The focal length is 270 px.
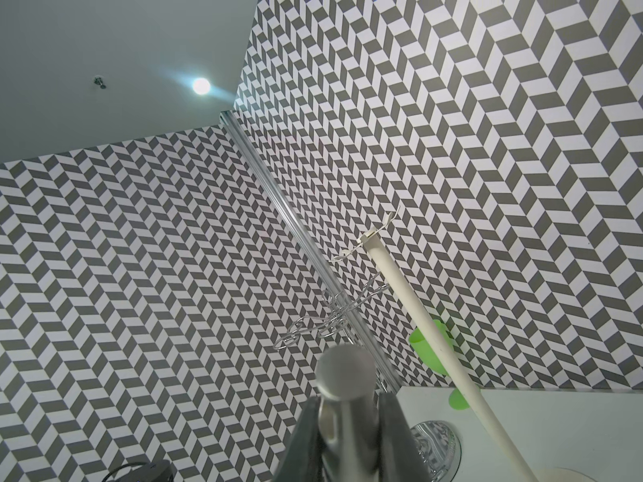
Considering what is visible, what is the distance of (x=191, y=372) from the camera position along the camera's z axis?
58.5 cm

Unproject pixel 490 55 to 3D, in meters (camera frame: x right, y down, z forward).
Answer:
(0.221, -0.226, 0.351)

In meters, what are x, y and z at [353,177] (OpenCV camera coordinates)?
(0.073, -0.128, 0.593)

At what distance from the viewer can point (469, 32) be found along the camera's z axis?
35.7 centimetres

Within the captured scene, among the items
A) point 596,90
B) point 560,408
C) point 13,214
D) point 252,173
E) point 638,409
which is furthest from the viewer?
point 252,173

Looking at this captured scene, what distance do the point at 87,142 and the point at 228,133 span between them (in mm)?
327

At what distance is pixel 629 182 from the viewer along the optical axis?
11.91 inches

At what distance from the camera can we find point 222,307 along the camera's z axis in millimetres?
659

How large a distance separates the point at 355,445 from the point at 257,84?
2.548ft

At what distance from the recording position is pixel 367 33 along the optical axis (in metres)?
0.450

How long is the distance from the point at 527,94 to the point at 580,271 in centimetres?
24.0

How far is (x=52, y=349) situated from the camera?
50.6cm

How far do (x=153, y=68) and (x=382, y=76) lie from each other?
46.7cm

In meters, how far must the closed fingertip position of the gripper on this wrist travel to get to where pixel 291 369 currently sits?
0.650

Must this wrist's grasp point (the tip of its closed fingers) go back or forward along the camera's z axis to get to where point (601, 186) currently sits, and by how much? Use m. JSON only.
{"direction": "forward", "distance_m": 0.228}

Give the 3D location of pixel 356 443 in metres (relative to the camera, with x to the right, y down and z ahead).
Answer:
(0.008, 0.044, 0.061)

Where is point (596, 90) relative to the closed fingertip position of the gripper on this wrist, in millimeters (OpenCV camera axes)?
(305, -213, 204)

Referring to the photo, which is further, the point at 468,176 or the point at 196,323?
the point at 196,323

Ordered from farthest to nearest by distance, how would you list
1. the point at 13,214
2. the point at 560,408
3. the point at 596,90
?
1. the point at 13,214
2. the point at 560,408
3. the point at 596,90

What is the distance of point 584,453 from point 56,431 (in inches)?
32.59

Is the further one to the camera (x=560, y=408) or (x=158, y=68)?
(x=158, y=68)

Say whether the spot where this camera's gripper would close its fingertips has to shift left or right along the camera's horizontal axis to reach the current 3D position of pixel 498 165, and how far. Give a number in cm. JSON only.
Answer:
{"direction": "right", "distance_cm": 25.6}

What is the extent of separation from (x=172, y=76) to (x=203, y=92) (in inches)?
3.38

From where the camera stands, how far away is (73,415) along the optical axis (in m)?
0.489

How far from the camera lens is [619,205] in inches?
12.43

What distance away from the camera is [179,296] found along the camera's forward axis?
0.624m

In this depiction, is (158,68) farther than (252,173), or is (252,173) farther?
(252,173)
